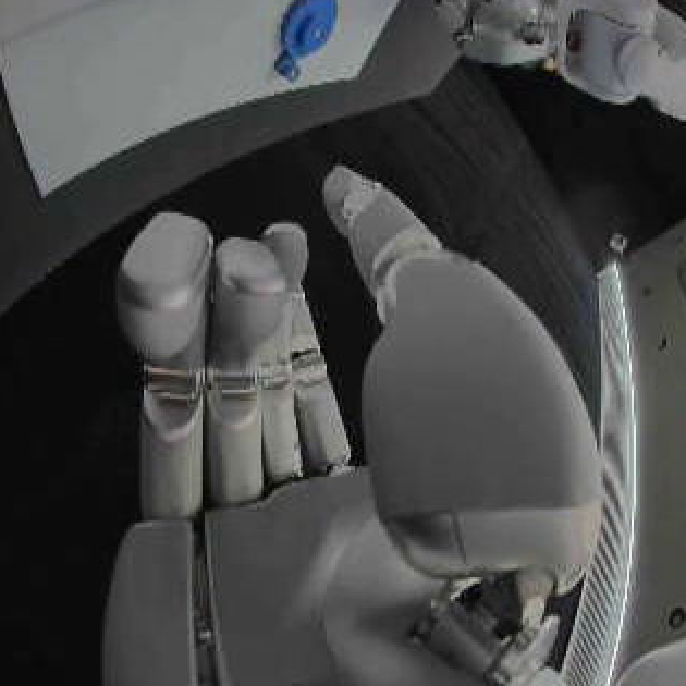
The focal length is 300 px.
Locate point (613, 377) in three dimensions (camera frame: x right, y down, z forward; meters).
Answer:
(1.653, 0.224, 1.330)

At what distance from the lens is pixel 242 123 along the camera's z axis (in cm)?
27.4

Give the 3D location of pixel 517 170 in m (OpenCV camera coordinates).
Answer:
(1.185, -0.912, 1.612)

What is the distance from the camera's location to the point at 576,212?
6.435 ft

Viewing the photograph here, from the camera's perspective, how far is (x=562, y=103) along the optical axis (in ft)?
5.46

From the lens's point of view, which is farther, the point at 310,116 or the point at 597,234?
the point at 597,234

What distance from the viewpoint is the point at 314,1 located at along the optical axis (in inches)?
6.79

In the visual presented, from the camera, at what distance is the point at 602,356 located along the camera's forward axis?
1.50 m

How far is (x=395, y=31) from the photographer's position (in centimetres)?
31.3

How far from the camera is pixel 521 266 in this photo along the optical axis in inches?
49.98

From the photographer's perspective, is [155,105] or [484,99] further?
[484,99]

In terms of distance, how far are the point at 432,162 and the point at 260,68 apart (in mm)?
1108

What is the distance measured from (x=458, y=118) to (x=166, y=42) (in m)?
1.72

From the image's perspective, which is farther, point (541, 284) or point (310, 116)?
point (541, 284)

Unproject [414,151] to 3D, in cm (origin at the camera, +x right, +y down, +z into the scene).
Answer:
(30.1, -64.0, 108.6)

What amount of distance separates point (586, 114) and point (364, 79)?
8.376ft

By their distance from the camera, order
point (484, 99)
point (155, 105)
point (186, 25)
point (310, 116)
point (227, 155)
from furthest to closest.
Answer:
point (484, 99)
point (310, 116)
point (227, 155)
point (155, 105)
point (186, 25)

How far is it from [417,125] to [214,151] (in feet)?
3.88

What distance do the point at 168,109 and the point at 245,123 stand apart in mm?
112

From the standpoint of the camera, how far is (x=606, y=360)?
1.45m

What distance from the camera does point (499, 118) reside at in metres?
1.76

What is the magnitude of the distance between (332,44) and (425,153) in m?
1.02

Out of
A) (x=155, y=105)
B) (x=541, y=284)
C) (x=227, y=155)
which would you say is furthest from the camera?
(x=541, y=284)
